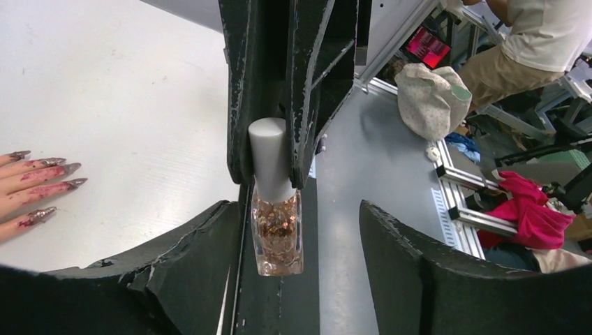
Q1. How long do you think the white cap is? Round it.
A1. 3 cm

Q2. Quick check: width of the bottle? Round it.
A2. 2 cm

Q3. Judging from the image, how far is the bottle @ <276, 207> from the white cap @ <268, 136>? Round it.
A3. 3 cm

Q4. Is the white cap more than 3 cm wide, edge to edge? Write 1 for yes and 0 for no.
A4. 0

